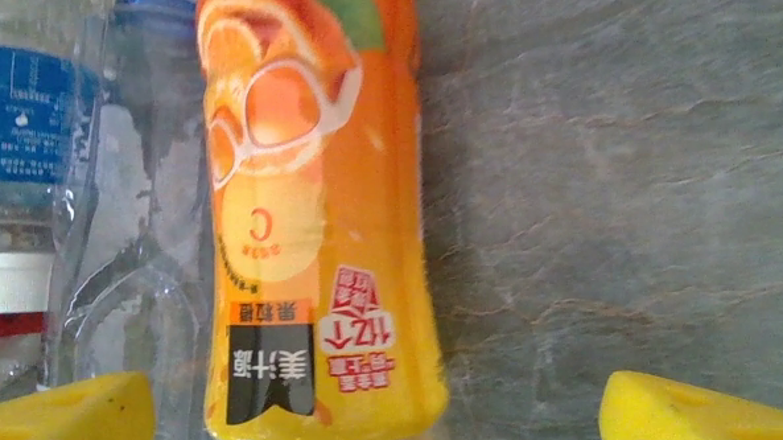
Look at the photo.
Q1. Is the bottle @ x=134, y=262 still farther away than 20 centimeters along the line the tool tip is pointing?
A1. Nope

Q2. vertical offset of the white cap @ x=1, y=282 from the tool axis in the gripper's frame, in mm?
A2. You'd move 29 millimeters down.

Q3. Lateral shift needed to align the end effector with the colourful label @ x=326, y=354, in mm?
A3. I'd say 11 millimeters left.

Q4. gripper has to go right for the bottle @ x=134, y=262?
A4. Nope

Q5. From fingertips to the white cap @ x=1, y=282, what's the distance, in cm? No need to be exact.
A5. Estimated at 15 centimeters.

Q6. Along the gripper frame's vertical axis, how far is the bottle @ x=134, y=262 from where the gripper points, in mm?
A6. It's 25 millimeters down in the gripper's frame.

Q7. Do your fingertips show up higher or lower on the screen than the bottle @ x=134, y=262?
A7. In the image, the fingertips appear lower than the bottle @ x=134, y=262.

